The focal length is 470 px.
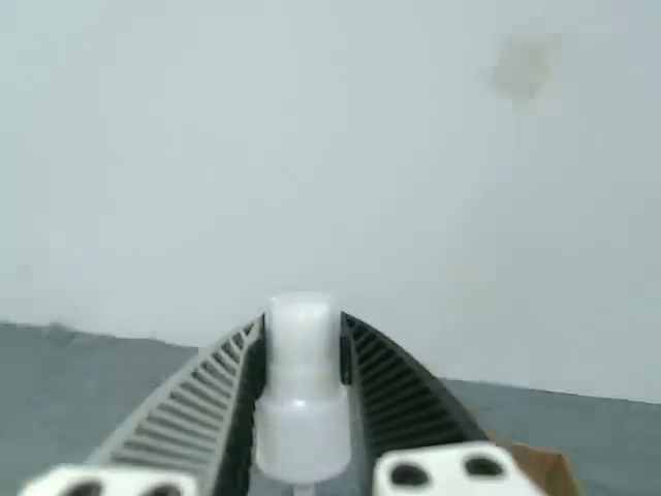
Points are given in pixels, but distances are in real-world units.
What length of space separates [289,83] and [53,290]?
0.386 m

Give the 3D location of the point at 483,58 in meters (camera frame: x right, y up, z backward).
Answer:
(0.156, 0.195, -0.471)

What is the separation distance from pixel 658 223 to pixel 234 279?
51.9 centimetres

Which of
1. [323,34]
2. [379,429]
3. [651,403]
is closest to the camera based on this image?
[379,429]

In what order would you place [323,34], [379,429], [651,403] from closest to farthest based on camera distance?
1. [379,429]
2. [323,34]
3. [651,403]

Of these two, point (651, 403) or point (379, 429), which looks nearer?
point (379, 429)

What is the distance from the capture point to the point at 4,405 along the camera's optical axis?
0.407m

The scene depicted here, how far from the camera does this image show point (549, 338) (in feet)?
2.138

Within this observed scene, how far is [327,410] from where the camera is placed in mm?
128

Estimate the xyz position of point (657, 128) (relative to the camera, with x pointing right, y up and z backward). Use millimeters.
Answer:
(351, 132, -498)

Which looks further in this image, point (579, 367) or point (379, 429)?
point (579, 367)

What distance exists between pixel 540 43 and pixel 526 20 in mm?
28

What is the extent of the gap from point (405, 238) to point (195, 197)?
0.837ft

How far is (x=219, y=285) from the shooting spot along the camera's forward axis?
1.931 feet

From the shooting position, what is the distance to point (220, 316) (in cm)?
60.6

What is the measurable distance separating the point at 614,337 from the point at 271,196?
1.672 feet

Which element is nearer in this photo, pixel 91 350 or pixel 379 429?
pixel 379 429

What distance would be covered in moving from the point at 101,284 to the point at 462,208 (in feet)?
1.477

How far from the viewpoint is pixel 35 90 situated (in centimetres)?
49.3

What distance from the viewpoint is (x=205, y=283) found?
1.921 ft

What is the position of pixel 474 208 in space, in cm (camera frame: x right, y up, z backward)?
(17.3, 5.2, -55.3)

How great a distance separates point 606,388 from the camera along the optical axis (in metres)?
0.680

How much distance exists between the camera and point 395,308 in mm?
622
